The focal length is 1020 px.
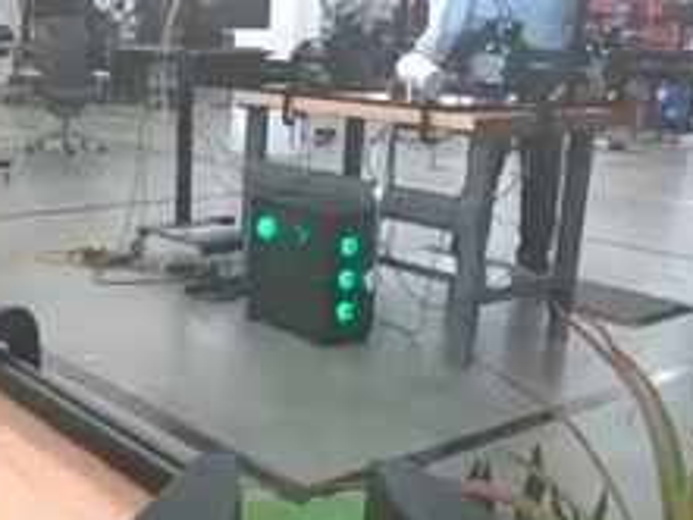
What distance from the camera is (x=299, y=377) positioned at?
3.138 meters

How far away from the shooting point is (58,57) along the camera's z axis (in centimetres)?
465.4

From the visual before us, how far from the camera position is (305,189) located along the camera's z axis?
11.732ft

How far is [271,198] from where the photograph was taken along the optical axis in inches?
142.10

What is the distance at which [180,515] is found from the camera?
0.278 feet

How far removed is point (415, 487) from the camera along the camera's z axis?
0.312 ft

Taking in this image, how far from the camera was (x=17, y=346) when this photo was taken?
0.774m
